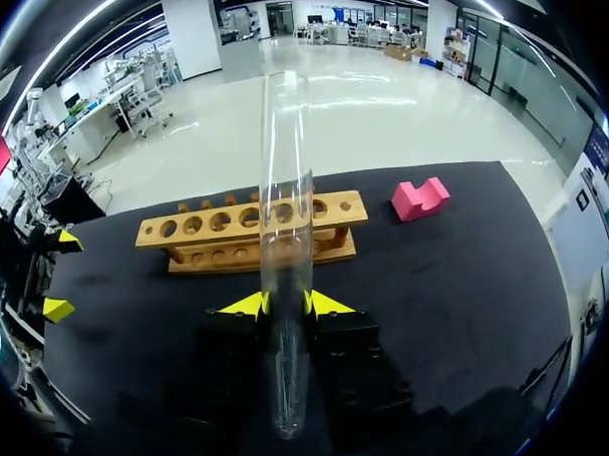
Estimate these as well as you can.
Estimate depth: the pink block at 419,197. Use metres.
0.26
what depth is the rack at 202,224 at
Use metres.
0.19
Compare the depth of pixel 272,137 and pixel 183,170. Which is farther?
pixel 183,170
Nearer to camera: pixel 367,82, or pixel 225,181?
pixel 225,181
